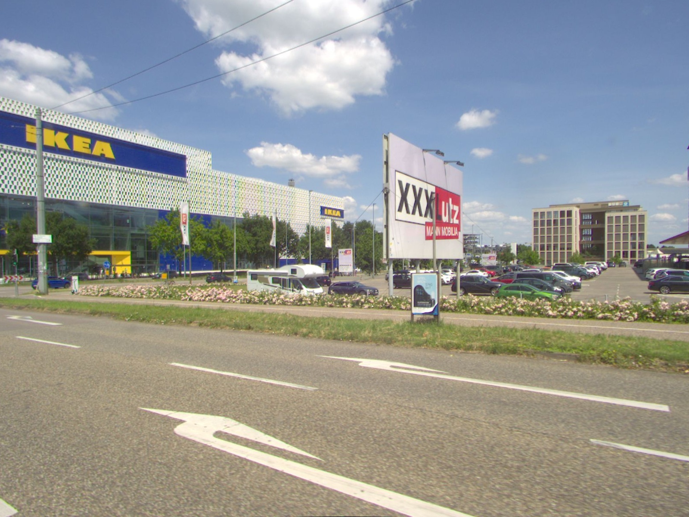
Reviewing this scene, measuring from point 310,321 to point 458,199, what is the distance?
1265 cm

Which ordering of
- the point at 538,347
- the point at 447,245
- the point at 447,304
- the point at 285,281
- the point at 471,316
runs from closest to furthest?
1. the point at 538,347
2. the point at 471,316
3. the point at 447,304
4. the point at 447,245
5. the point at 285,281

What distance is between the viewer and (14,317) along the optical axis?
13.8 m

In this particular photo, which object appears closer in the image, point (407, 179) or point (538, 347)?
point (538, 347)

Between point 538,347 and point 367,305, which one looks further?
point 367,305

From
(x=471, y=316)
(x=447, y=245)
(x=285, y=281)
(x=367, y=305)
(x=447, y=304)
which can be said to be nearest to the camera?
(x=471, y=316)

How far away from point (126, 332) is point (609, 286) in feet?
162

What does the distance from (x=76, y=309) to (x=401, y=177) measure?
515 inches

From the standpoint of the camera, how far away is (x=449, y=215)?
19737mm

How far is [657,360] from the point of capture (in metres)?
6.36

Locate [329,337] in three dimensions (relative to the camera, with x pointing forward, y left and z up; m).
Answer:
(9.32, 0.33, -1.67)

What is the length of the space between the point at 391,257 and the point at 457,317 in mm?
3817

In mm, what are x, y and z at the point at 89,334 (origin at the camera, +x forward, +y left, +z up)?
(10122, 6127, -1767)

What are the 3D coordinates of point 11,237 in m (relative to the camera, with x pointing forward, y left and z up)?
(64.77, 51.11, 3.11)

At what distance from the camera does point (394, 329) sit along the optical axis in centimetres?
910

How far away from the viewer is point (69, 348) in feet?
27.2

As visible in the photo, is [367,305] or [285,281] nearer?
[367,305]

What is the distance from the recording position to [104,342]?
895cm

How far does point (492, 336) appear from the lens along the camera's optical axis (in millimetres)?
7959

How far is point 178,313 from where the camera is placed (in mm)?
12956

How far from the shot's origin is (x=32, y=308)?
57.6 ft

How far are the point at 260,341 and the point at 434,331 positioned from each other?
3655 millimetres

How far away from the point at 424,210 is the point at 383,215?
10.2ft
